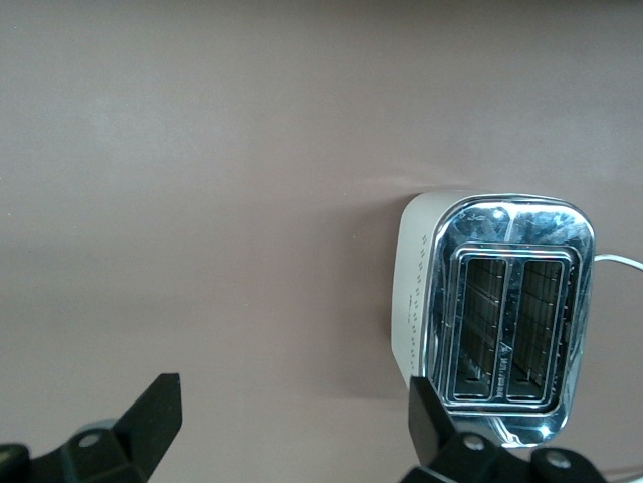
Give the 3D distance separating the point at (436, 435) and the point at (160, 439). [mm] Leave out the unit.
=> 92
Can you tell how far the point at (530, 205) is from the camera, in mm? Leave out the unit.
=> 342
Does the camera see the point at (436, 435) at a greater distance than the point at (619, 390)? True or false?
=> False
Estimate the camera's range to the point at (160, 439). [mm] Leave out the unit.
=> 132
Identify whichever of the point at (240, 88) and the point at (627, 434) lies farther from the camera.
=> point at (627, 434)
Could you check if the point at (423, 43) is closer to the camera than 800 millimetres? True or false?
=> True
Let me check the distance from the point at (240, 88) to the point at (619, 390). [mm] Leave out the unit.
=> 687
